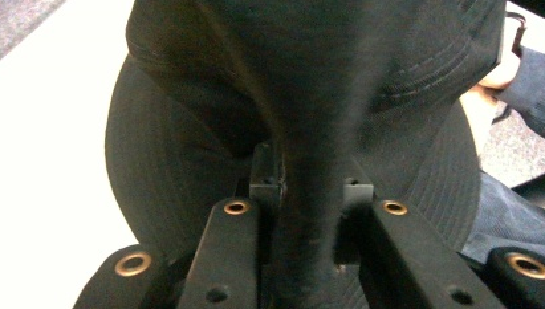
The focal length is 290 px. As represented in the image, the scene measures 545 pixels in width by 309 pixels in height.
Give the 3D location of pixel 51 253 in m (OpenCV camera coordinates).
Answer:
(-0.268, 0.121, 0.345)

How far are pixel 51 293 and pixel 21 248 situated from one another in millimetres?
67

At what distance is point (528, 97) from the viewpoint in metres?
0.39

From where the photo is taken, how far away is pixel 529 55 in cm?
38.4

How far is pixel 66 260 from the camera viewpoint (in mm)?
344

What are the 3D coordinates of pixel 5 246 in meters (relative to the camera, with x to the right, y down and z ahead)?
(-0.321, 0.110, 0.344)

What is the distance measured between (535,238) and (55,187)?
652mm

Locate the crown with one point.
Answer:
[309,68]

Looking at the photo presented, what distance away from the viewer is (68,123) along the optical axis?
0.39 meters

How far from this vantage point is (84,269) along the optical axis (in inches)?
13.47

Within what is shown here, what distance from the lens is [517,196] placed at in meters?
0.46

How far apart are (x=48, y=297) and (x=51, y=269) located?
0.03 meters

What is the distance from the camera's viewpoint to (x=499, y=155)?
1063 mm

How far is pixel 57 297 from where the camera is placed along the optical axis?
1.088ft

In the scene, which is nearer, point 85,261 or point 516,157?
point 85,261

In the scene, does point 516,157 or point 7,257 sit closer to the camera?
point 7,257

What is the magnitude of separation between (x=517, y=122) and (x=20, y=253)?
4.880ft
